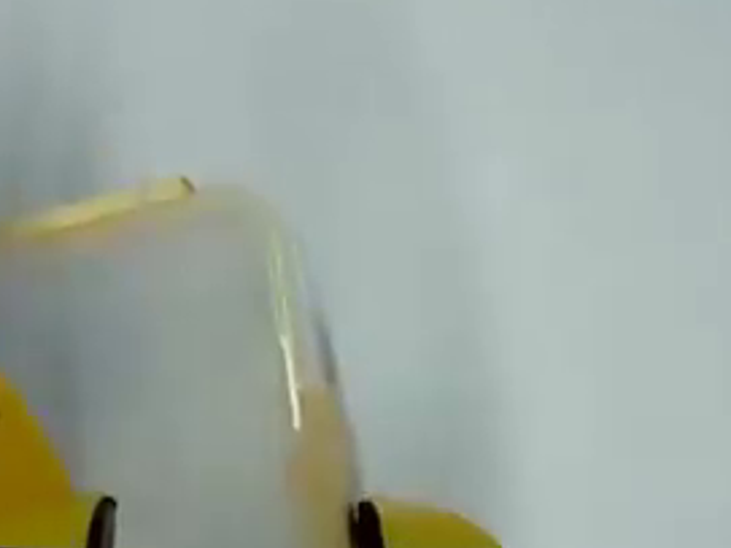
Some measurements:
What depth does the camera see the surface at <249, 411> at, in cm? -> Around 19.4 cm
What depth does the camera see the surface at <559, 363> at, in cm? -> Around 19.3 cm
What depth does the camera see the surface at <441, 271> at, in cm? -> Around 20.4 cm
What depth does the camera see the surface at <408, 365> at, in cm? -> Around 19.5 cm
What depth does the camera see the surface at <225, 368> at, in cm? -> Around 19.9 cm
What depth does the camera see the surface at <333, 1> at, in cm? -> Around 24.6 cm
